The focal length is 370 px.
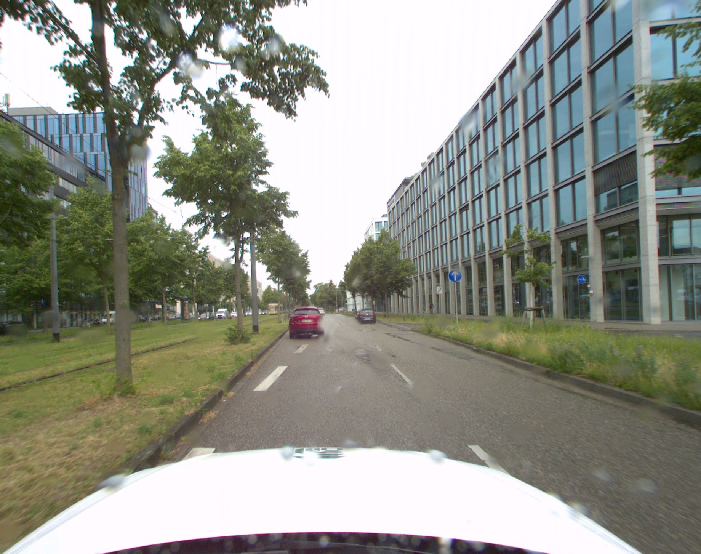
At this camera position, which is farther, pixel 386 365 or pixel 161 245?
pixel 161 245

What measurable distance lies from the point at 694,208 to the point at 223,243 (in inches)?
1095

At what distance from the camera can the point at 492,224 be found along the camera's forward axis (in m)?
44.1

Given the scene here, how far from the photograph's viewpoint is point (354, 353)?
39.7ft

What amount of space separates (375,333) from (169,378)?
52.4ft

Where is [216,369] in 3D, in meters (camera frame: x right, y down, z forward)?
(-3.02, 2.03, 7.83)

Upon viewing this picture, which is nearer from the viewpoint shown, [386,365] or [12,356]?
[386,365]

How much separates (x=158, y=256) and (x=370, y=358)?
27.7m

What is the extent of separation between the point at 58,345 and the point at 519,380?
66.3 feet

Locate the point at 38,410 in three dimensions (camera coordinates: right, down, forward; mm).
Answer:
(-4586, 1917, 4785)

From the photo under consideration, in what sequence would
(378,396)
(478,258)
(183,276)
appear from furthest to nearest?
(478,258), (183,276), (378,396)

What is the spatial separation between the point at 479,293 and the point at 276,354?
39289mm

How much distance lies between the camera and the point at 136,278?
31.3 meters

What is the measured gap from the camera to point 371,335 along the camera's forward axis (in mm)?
20332

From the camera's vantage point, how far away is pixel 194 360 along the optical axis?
381 inches

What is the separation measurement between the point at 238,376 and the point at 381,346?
7.80 metres

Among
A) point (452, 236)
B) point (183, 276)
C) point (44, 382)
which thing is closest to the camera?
point (44, 382)

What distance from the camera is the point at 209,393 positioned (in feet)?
18.6

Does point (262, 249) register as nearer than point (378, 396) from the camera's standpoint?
No

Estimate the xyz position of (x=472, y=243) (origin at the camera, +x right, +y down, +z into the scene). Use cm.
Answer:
(1455, -390, 4765)

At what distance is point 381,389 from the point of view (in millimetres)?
6707

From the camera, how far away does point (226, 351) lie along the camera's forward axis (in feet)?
35.2

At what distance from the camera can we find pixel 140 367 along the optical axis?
28.3 ft
